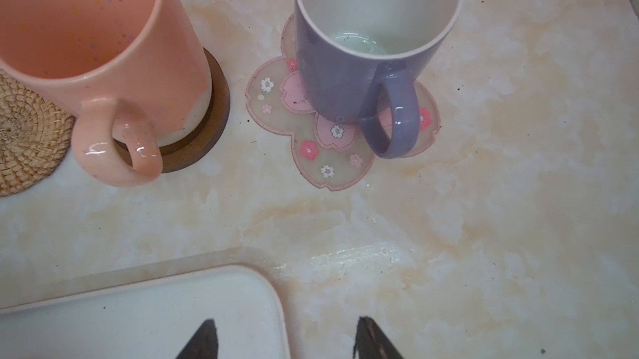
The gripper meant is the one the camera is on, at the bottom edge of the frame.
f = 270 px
**Does the rattan coaster at 3,136 lie on the left-hand or right-hand side of the gripper?
(A) right (B) left**
(B) left

**distance left right from fingers to the lavender cup at 335,73?
(A) left by 2.7 cm (B) right by 2.7 cm**
(B) right by 2.7 cm

**Where does the pink flower coaster at 315,152 sit laterally compared with the fingertips?
(A) right by 2.3 cm (B) left by 2.3 cm**
(A) right by 2.3 cm

**how much sideways and how much vertical for the gripper to target the peach cup at 96,30
(A) right by 12.9 cm, then up by 9.1 cm (B) left by 12.9 cm, then up by 9.1 cm (C) left by 12.9 cm, then down by 9.1 cm (D) right by 12.9 cm, then down by 9.1 cm**
(B) left by 12.9 cm, then up by 9.1 cm

**Can you tell me the distance from the gripper's fingers to the brown coaster at 215,122?
(A) 16.0 cm (B) 4.6 cm (C) 8.6 cm**
(A) 16.0 cm

